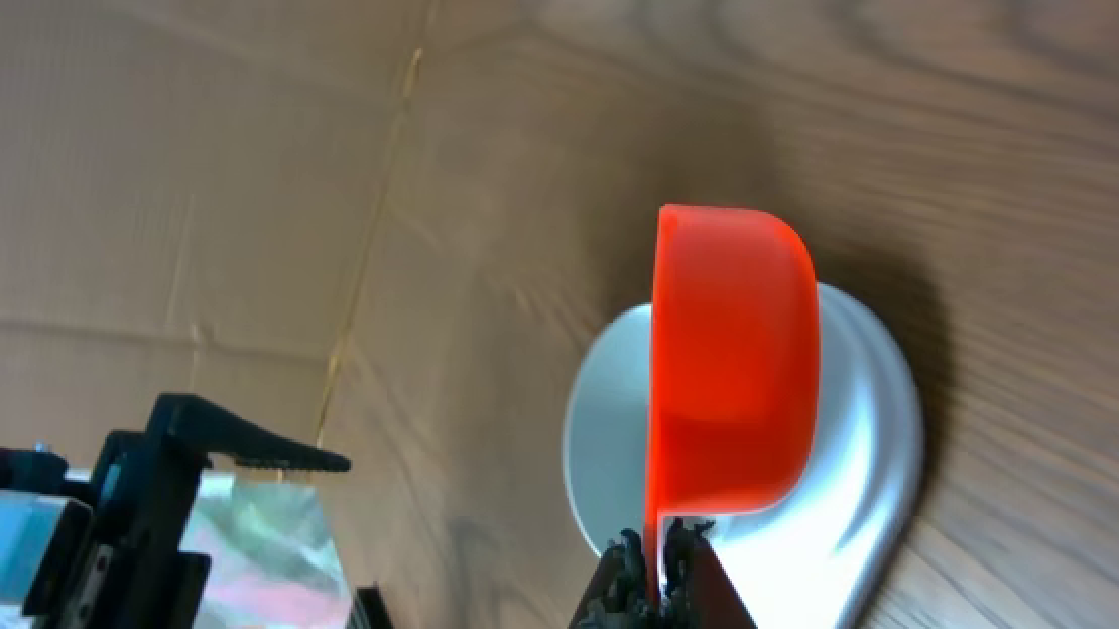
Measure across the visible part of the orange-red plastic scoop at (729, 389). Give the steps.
Actual span ≈ 2.6 cm
Opposite edges: (651, 387), (817, 392)
Span in the image = √((817 - 651)² + (392 - 387)²) = 166 px
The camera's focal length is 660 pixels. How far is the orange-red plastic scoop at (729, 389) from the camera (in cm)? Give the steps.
Distance = focal length · actual span / span in the image = 660 · 2.6 / 166 = 10.3 cm
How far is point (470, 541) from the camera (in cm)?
58.1
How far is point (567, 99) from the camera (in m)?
0.557
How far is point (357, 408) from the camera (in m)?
0.885
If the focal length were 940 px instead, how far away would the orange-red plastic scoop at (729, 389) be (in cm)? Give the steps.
Distance = focal length · actual span / span in the image = 940 · 2.6 / 166 = 14.7 cm
